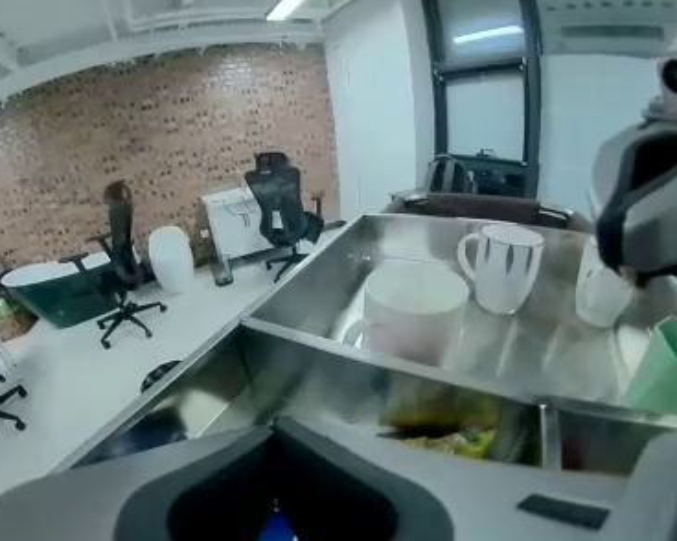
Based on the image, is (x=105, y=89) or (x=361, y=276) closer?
(x=361, y=276)

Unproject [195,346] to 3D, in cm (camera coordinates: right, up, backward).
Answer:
(-100.7, -55.3, -176.4)

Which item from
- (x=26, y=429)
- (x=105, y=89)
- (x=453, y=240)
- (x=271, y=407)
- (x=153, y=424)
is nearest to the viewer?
(x=153, y=424)

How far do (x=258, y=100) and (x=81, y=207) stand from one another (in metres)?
2.271

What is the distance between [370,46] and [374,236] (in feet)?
9.810

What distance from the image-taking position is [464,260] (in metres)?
0.374

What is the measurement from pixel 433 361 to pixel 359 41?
11.251 ft

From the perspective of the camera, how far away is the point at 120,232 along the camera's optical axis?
1584mm

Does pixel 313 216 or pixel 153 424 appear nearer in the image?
pixel 153 424

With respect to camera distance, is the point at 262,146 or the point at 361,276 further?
the point at 262,146

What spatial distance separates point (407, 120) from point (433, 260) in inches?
99.97

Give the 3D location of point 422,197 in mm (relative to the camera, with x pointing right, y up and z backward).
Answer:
(216, 184, -715)

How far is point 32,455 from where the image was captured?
77.0 cm

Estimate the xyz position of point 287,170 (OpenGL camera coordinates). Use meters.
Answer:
(-0.370, 0.786, -2.083)

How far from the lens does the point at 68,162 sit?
6.066 ft

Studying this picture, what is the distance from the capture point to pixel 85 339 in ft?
5.649

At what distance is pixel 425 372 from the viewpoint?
0.567ft

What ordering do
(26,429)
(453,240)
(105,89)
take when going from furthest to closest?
(105,89) > (26,429) > (453,240)

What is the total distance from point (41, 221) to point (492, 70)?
4442 millimetres

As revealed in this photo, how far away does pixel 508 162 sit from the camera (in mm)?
2146

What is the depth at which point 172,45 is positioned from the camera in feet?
6.472

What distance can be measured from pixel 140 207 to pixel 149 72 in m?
1.422

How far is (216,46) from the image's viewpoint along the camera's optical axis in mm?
2332
